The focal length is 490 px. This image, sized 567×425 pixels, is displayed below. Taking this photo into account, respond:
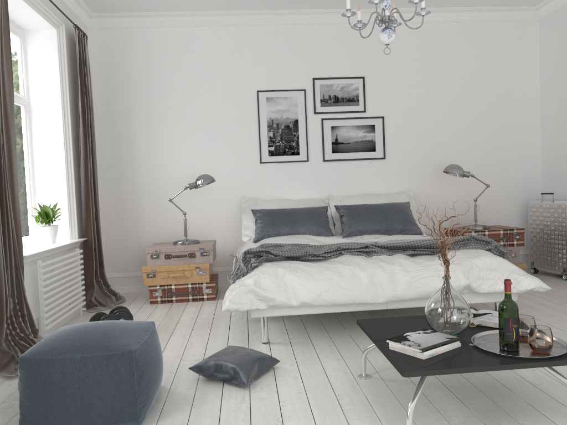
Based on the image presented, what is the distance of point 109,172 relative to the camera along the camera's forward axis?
538 centimetres

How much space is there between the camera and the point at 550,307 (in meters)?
3.99

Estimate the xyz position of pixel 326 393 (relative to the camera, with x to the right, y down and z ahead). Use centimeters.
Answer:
(22, 93, 251)

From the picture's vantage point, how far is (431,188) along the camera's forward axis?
18.6ft

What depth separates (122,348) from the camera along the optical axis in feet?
7.24

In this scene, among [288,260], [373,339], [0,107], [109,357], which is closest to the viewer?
[109,357]

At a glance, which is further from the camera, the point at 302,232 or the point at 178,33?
the point at 178,33

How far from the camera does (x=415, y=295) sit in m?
3.26

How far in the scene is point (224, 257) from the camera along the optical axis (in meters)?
5.52

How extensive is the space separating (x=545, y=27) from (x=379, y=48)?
1.90 metres

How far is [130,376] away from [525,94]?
5401 millimetres

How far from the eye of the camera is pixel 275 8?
5311mm

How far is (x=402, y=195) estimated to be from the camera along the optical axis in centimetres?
546

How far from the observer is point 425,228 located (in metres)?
5.69

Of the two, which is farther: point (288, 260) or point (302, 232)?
point (302, 232)

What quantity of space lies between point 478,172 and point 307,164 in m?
2.00

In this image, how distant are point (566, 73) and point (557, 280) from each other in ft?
7.26

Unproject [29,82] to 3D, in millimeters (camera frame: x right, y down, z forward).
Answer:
(-2321, -1187, 4489)

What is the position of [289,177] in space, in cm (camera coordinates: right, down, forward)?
(7, -39, 554)

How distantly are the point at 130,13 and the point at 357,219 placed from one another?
326 cm

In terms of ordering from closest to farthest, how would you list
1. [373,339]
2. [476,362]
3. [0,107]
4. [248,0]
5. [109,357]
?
[476,362] → [109,357] → [373,339] → [0,107] → [248,0]

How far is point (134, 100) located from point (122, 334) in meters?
3.64

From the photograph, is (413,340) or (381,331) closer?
(413,340)
